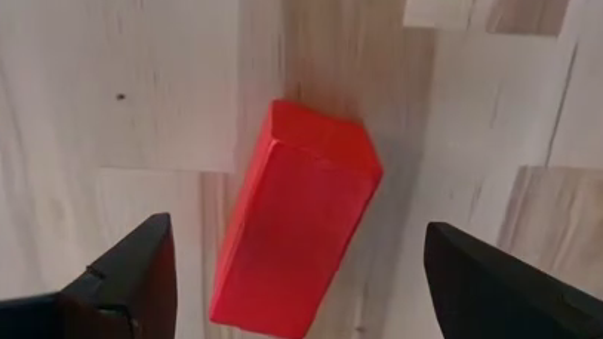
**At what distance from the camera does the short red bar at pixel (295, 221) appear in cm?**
11.8 cm

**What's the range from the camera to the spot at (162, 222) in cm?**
9.5 cm

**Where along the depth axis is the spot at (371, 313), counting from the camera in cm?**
18.0 cm

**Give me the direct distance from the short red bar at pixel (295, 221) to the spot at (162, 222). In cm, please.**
3.5 cm

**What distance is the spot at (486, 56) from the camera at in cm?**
13.5 cm

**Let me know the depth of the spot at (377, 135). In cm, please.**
14.5 cm

